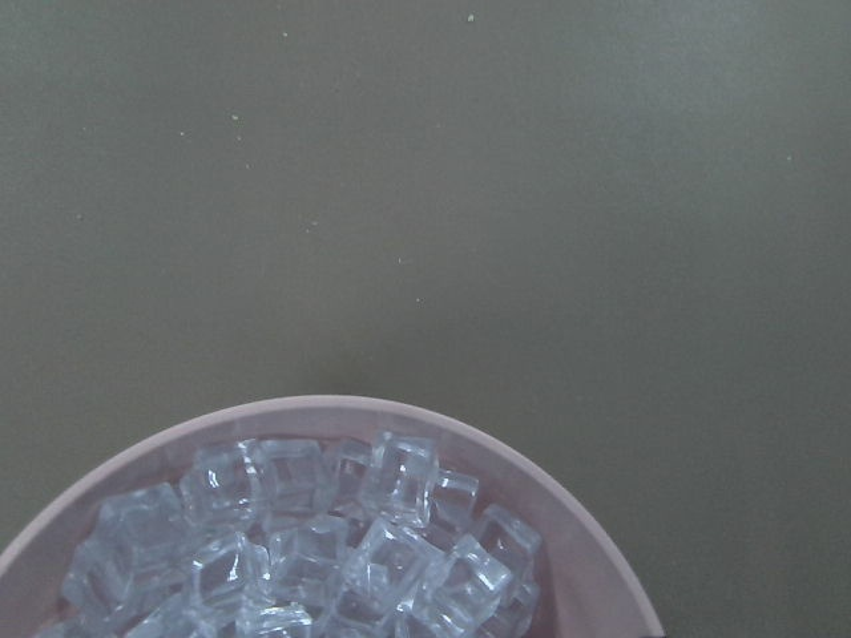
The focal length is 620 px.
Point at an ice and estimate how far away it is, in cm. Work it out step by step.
Pixel: (400, 477)
Edges: (391, 520), (409, 436)
Size in pixels = √((409 - 391)² + (520 - 436)²) = 86 px
Actual size ≈ 2.9 cm
Depth = focal length · actual size / size in pixels = 620 · 2.9 / 86 = 20.9 cm
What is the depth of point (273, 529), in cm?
20.1
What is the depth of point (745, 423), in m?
0.289
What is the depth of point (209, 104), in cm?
29.2
